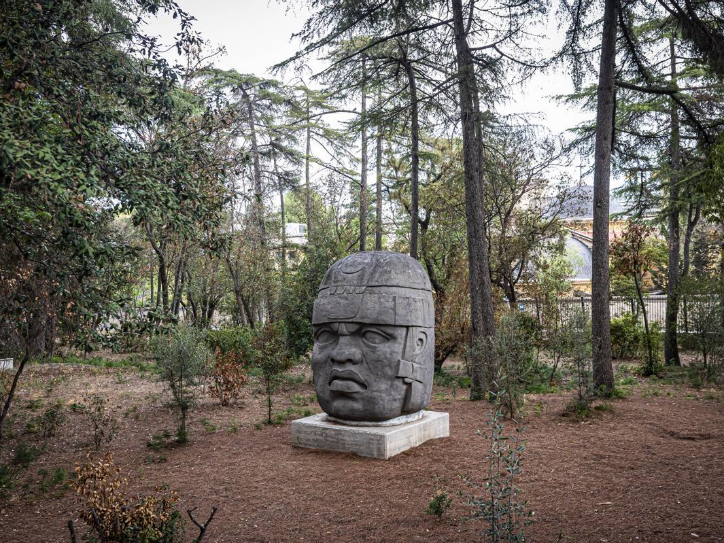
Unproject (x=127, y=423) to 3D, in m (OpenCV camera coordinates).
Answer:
(-4.11, 2.65, 9.56)

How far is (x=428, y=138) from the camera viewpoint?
61.8 ft

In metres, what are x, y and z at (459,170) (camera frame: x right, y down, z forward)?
(2.79, -2.88, 15.88)

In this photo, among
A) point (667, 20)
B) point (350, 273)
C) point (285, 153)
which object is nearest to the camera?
point (350, 273)

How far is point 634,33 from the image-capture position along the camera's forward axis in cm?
1298

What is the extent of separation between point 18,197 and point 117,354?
1553 cm

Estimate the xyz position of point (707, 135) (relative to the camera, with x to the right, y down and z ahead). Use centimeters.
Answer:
(725, -286, 1182)

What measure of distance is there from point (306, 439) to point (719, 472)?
4.82 metres

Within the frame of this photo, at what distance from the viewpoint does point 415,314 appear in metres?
7.47

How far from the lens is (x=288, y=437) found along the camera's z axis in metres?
8.23

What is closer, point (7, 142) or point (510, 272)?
point (7, 142)

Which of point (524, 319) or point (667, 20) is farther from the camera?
point (524, 319)

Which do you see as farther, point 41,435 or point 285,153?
point 285,153

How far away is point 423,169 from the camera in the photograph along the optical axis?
56.9 ft

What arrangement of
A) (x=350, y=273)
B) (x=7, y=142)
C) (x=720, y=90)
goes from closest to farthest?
(x=7, y=142) < (x=350, y=273) < (x=720, y=90)

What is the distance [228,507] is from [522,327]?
10235mm

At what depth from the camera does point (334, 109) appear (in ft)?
73.5

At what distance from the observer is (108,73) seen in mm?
5385

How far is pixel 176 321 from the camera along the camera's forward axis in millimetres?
5505

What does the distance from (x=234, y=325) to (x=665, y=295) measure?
18035 millimetres

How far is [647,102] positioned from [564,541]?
13608mm

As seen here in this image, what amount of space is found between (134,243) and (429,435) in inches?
659

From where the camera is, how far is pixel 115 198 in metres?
5.01
